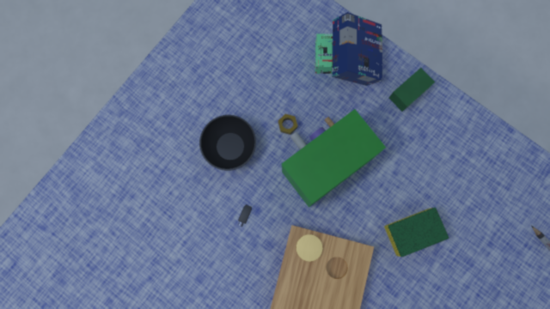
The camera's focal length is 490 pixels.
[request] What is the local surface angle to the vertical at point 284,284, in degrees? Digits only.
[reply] 90
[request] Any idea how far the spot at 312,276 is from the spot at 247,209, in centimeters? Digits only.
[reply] 16.3
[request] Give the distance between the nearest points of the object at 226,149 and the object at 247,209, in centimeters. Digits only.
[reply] 6.7
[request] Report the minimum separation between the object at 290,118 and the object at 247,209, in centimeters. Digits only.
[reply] 14.5
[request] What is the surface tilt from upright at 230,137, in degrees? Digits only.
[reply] 89
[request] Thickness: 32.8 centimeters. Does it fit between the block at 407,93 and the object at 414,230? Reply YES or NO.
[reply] NO
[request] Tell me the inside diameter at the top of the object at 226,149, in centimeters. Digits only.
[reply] 9.3
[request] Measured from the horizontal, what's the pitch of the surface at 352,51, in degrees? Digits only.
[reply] 35
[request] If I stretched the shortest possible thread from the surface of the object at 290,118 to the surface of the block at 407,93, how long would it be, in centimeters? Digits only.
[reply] 17.6
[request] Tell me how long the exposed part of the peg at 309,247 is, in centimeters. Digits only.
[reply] 0.7
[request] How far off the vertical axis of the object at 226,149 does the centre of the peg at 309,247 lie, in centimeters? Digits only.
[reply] 22.8
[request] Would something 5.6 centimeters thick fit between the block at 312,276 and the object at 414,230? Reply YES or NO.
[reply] NO
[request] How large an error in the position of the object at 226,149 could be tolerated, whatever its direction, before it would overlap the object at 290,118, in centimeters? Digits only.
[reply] 5.0
